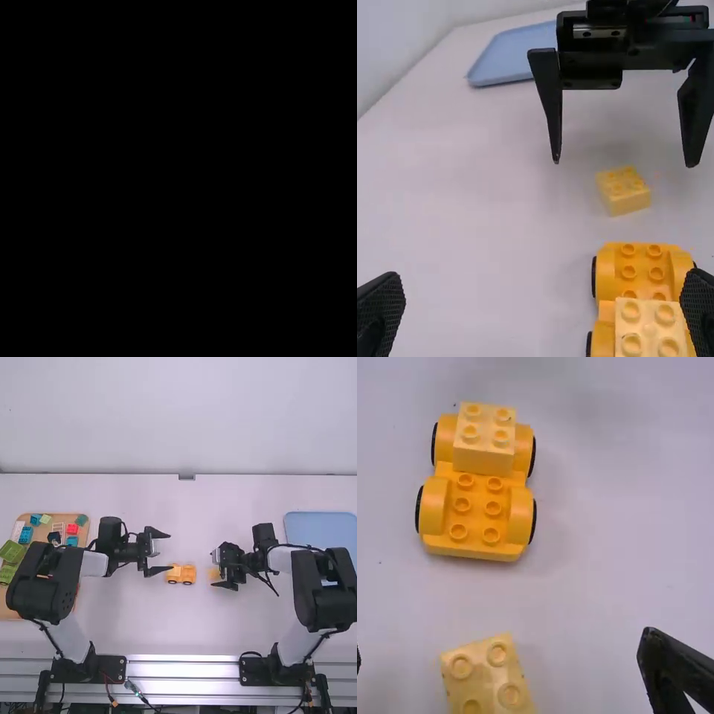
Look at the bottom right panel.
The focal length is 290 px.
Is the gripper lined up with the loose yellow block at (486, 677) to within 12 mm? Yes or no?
no

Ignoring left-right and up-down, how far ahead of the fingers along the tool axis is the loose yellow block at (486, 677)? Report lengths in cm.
~1.1 cm

